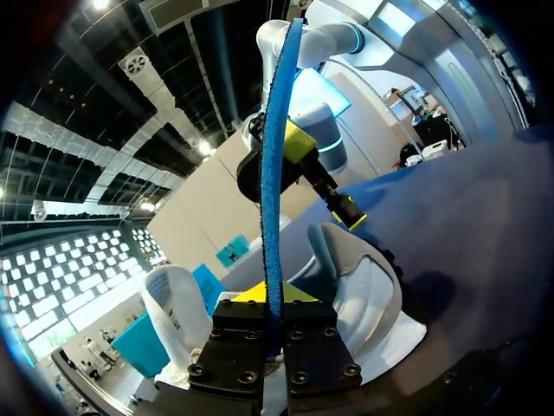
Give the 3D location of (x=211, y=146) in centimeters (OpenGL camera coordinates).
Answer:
(-225.6, 235.1, -591.8)

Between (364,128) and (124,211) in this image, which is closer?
(364,128)

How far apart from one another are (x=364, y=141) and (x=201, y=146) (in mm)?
5299

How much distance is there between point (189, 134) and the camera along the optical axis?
5.028 meters

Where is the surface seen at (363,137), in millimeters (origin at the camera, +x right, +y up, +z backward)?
(1218, 1041, -2180)

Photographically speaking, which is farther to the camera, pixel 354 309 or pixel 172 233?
pixel 172 233

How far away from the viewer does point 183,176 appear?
601.8 centimetres

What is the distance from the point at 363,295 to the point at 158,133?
5.934 m

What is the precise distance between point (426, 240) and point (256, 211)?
2071 millimetres

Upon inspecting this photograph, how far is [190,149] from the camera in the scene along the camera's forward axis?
564.4 cm

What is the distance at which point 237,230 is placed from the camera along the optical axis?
2228 millimetres

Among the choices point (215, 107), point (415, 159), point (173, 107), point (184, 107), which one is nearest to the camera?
point (415, 159)

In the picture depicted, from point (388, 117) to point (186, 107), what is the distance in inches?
197.85

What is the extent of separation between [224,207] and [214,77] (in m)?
4.029

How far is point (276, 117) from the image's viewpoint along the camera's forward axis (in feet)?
0.230

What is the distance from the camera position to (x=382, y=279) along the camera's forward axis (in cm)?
9.7

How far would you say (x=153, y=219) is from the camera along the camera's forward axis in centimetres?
229.9

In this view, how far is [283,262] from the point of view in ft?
1.668

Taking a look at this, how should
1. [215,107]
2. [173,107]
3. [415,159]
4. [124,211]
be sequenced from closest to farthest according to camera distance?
[415,159], [173,107], [215,107], [124,211]

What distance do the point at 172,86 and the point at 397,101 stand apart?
4815 millimetres

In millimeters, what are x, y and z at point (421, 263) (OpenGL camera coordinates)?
(159, -56, -146)

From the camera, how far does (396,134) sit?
217.0 cm

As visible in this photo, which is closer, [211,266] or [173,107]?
[211,266]
